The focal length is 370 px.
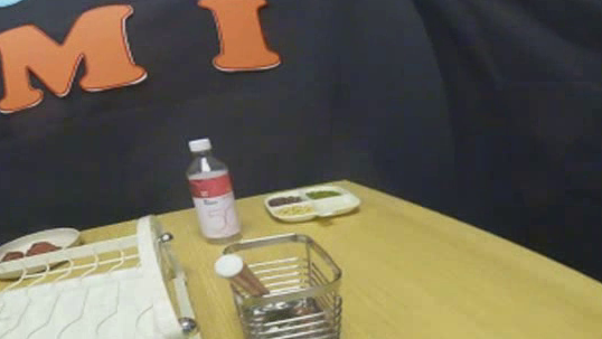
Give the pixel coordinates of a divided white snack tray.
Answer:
(312, 201)

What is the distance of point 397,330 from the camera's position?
0.30 metres

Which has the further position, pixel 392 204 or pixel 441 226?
pixel 392 204

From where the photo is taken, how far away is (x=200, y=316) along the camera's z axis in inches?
13.60

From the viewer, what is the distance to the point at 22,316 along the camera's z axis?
332 mm

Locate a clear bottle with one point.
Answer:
(213,191)

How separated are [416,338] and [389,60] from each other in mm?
722

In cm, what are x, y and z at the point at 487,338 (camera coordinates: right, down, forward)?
(17.9, 12.7, 27.7)

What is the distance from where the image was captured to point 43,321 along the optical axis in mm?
321

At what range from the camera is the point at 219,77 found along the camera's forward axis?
75.3 centimetres

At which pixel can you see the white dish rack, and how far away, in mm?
(28, 322), 320 mm

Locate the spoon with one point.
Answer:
(240, 274)

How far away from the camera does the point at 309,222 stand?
57.9cm

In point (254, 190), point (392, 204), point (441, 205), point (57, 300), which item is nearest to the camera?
point (57, 300)

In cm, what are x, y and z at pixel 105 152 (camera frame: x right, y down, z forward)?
(-39.3, -5.4, 69.6)

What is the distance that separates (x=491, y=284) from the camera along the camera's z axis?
36.3cm

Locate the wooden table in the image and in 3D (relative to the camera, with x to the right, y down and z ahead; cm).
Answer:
(476,312), at (18.1, 11.8, 31.5)

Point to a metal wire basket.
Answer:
[288,302]

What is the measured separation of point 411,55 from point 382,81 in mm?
125

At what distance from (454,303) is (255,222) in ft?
1.21

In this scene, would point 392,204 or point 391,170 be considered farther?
point 391,170

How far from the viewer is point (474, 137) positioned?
2.958 feet

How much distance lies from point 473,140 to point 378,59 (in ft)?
1.03
